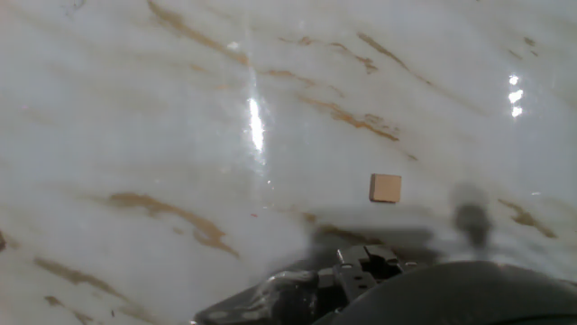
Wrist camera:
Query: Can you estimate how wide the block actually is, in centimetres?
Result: Around 2.2 centimetres, I'd say.
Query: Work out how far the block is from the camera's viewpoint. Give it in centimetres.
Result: Depth: 31.0 centimetres.
